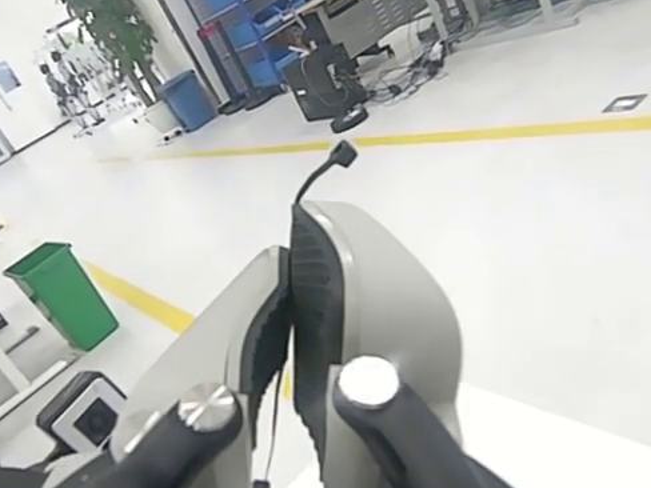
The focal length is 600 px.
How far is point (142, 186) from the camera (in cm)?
483.8
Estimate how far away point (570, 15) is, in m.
3.292
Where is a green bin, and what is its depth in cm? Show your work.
Location: (48, 274)
Edges: (29, 252), (108, 335)
Size in pixels = sqrt((108 - 29)^2 + (335 - 252)^2) = 115 px
True size ≈ 49.6 cm
Depth = focal length * true size / size in pixels = 600 * 49.6 / 115 = 258.8 cm
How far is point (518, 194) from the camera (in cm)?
205.4
